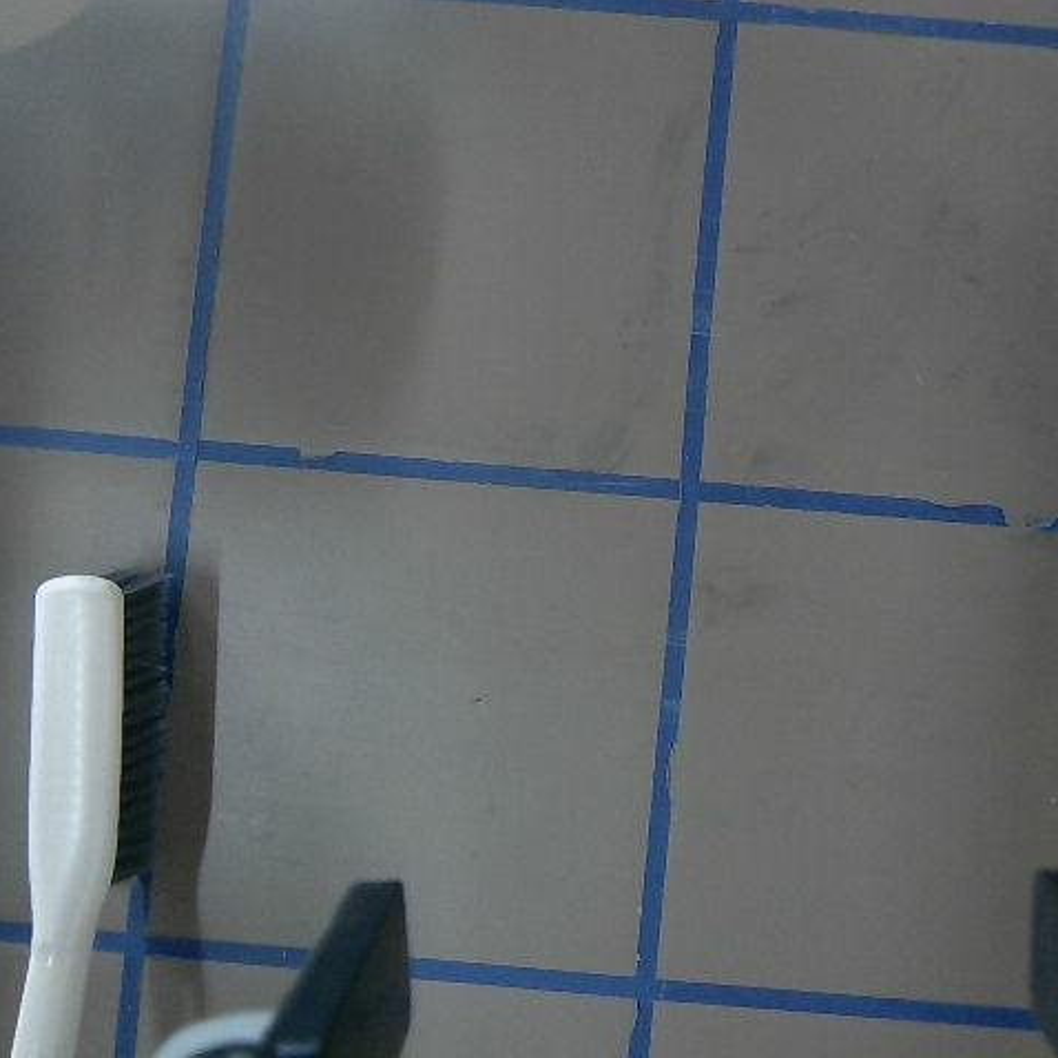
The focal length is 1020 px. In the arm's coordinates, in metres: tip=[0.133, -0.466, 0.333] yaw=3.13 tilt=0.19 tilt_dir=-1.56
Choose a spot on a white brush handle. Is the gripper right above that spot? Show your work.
White brush handle: pixel (80, 625)
Going straight down, the gripper lands at: (670, 714)
Gap right in the picture ~ -0.256 m
Gap up in the picture ~ 0.046 m
Picture right, in the arm's axes = (cos(yaw), sin(yaw)) = (cos(3.13), sin(3.13)) = (-1.000, 0.012)
Picture up, in the arm's axes = (-sin(yaw), cos(yaw)) = (-0.012, -1.000)
Move = gap right * picture right + gap up * picture up = -0.256 * (-1.000, 0.012) + 0.046 * (-0.012, -1.000) = (0.255, -0.049) m
Goal = tip + move = (0.133, -0.466) + (0.255, -0.049) = (0.388, -0.515) m
Distance to move = sqrt(0.255**2 + (-0.049)**2) = 0.260 m
Lined up (within 0.02 m)? 0.260 >= 0.02, so no
